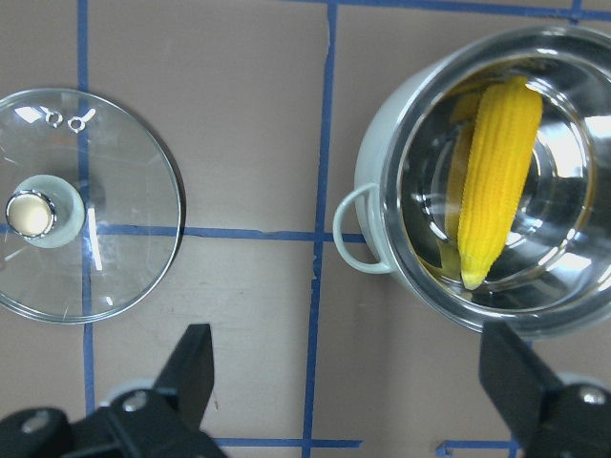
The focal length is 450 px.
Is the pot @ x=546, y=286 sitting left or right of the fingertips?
right
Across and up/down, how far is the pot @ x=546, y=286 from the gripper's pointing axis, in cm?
right: 18.8 and down: 6.1
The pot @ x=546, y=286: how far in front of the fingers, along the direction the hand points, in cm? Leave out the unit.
23.0
